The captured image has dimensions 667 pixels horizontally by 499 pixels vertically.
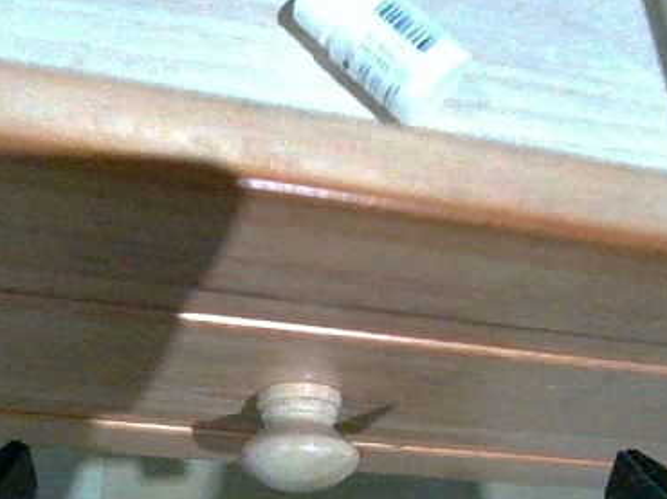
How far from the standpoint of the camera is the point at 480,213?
8.4 centimetres

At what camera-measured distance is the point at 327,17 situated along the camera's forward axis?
21.9cm

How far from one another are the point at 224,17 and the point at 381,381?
0.473ft

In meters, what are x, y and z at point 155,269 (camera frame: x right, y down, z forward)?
(-0.023, 0.003, 0.091)

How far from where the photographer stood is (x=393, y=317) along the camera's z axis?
0.349 ft

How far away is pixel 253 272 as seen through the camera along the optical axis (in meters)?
0.09

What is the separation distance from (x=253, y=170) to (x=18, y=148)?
0.95 inches

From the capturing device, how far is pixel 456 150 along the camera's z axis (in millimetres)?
87

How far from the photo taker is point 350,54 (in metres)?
0.22

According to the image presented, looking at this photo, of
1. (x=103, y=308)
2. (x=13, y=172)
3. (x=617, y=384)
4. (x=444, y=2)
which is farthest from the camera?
(x=444, y=2)

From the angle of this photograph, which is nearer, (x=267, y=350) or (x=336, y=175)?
(x=336, y=175)

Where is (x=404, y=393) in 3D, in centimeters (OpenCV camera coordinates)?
(1.3, 2.7, 13.7)

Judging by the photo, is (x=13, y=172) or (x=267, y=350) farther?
(x=267, y=350)

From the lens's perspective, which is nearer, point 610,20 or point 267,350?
point 267,350

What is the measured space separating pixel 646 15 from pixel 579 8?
2.7cm

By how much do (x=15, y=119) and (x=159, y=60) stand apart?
149 mm

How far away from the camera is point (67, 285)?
0.312 ft

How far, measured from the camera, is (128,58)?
0.21 m

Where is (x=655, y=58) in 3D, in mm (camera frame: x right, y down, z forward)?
(113, -67, 276)

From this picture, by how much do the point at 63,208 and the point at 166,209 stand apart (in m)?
0.01

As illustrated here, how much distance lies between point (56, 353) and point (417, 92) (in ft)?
0.42

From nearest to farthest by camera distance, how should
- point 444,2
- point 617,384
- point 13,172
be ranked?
1. point 13,172
2. point 617,384
3. point 444,2

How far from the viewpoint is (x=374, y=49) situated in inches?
8.34
